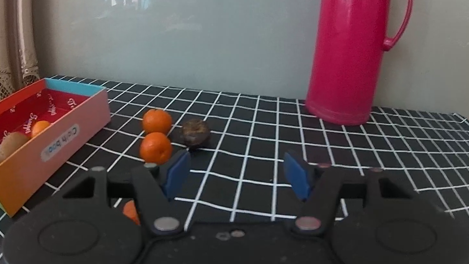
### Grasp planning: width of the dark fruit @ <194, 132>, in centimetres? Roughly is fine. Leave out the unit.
4

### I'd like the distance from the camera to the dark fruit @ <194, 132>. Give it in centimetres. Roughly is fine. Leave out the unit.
31

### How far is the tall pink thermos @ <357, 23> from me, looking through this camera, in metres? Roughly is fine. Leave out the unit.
0.35

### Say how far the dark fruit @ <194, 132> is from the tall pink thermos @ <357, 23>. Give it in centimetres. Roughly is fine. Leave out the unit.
30

